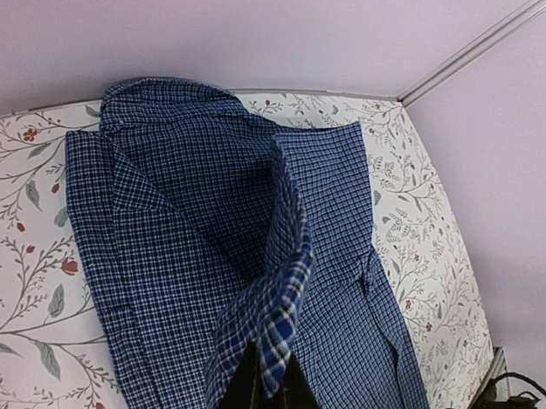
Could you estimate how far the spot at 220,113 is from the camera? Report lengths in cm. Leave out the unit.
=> 34.1
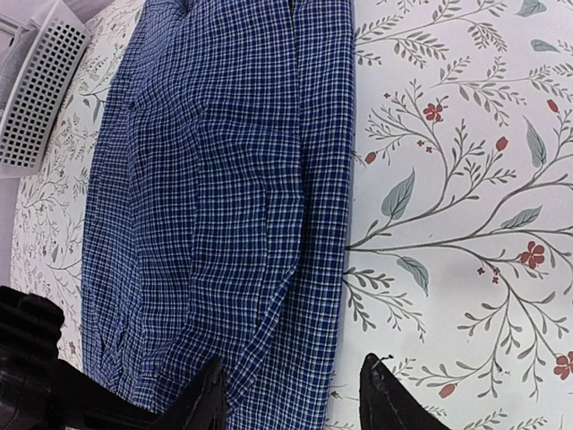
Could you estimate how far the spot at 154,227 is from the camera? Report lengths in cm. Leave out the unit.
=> 23.6
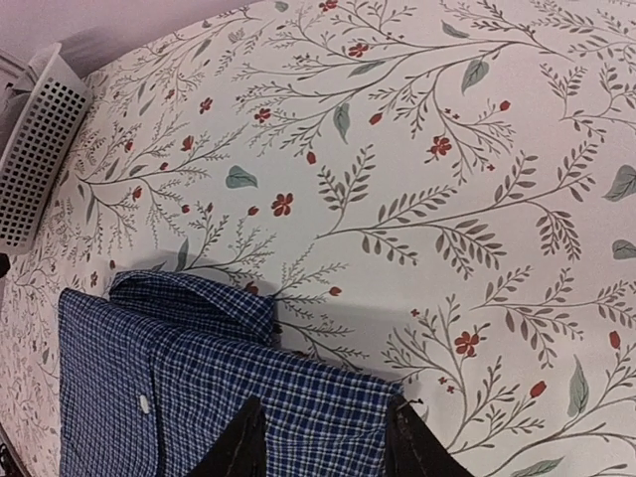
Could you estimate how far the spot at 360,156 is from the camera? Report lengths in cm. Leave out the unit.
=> 20.8
